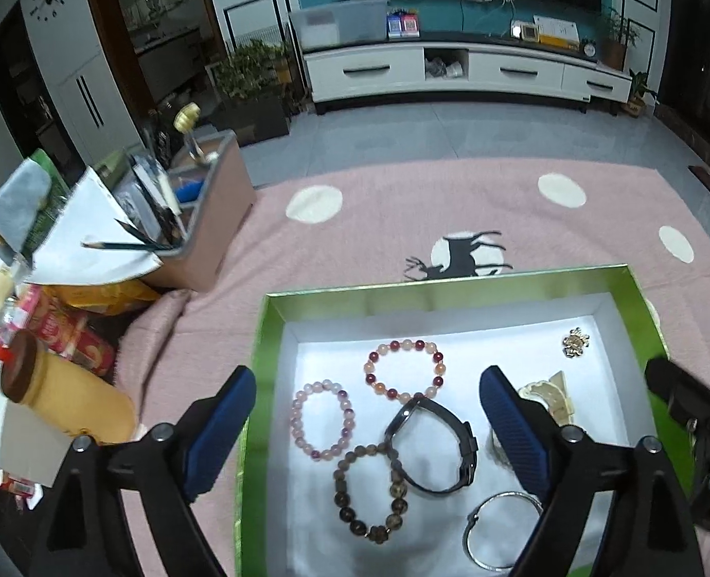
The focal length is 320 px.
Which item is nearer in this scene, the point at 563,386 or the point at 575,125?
the point at 563,386

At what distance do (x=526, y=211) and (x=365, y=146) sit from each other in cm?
112.8

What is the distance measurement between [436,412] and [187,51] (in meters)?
3.796

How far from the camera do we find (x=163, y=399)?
9.76 inches

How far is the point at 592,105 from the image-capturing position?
1.437 meters

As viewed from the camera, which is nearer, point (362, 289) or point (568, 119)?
point (362, 289)

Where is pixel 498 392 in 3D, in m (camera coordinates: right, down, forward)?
(0.047, 0.035, 0.093)

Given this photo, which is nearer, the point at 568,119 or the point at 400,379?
the point at 400,379

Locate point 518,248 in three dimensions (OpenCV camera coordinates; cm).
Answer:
(16.8, -4.1, 29.4)

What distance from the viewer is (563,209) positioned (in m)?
0.318

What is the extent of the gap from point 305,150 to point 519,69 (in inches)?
49.19

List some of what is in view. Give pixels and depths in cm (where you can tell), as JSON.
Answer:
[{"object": "pale pink bead bracelet", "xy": [323, 422]}, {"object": "green-rimmed box", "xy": [469, 286], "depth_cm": 19.6}, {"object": "black watch", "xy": [436, 448], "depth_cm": 19.8}, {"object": "brown bead bracelet", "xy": [372, 494]}, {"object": "red-and-peach bead bracelet", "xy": [405, 371]}]

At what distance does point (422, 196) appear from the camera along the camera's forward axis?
0.358 m

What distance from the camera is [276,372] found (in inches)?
8.22

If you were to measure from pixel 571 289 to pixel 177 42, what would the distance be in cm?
370.5

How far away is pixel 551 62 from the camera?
3.776ft

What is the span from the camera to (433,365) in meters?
0.235

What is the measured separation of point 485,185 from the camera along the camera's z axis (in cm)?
35.6
